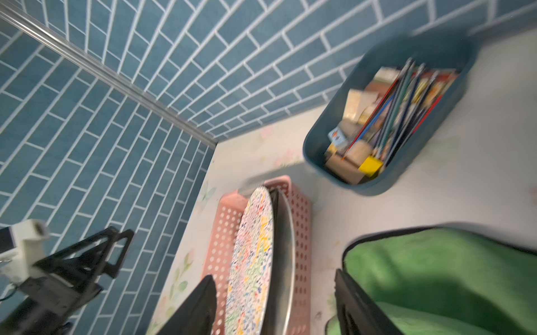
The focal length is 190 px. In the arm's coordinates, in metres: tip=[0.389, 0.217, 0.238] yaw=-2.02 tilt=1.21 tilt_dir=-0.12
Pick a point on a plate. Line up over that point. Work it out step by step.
Plate: at (250, 268)
Spot straight below the gripper: (389, 304)
Error right in the image ~ -0.173 m
Error up in the image ~ 0.048 m
Image right, in the arm's axes = (cos(yaw), sin(yaw)) = (cos(-2.02), sin(-2.02)) = (-0.434, -0.901)
Image up, in the arm's axes = (-sin(yaw), cos(yaw)) = (0.901, -0.434)
Move = error right * image right + error up * image up = -0.173 * (-0.434, -0.901) + 0.048 * (0.901, -0.434) = (0.118, 0.135) m
New position = tip + move = (0.389, 0.217) + (0.118, 0.135) = (0.507, 0.352) m
Distance to move = sqrt(0.118**2 + 0.135**2) = 0.179 m
Lined up before moving (within 0.02 m)? 0.179 >= 0.02, so no
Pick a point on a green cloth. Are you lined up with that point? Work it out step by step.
Green cloth: at (446, 282)
Spot straight below the gripper: (389, 304)
Error right in the image ~ 0.064 m
Error up in the image ~ 0.017 m
Image right, in the arm's axes = (cos(yaw), sin(yaw)) = (cos(-2.02), sin(-2.02)) = (-0.434, -0.901)
Image up, in the arm's axes = (-sin(yaw), cos(yaw)) = (0.901, -0.434)
Move = error right * image right + error up * image up = 0.064 * (-0.434, -0.901) + 0.017 * (0.901, -0.434) = (-0.012, -0.065) m
New position = tip + move = (0.389, 0.217) + (-0.012, -0.065) = (0.377, 0.152) m
Distance to move = sqrt((-0.012)**2 + (-0.065)**2) = 0.066 m
Lined up (within 0.02 m)? 0.066 >= 0.02, so no
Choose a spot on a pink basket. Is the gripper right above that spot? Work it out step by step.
Pink basket: at (232, 205)
Spot straight below the gripper: (389, 304)
Error right in the image ~ -0.278 m
Error up in the image ~ 0.197 m
Image right, in the arm's axes = (cos(yaw), sin(yaw)) = (cos(-2.02), sin(-2.02)) = (-0.434, -0.901)
Image up, in the arm's axes = (-sin(yaw), cos(yaw)) = (0.901, -0.434)
Move = error right * image right + error up * image up = -0.278 * (-0.434, -0.901) + 0.197 * (0.901, -0.434) = (0.298, 0.165) m
New position = tip + move = (0.389, 0.217) + (0.298, 0.165) = (0.687, 0.382) m
Distance to move = sqrt(0.298**2 + 0.165**2) = 0.341 m
Lined up (within 0.02 m)? 0.341 >= 0.02, so no
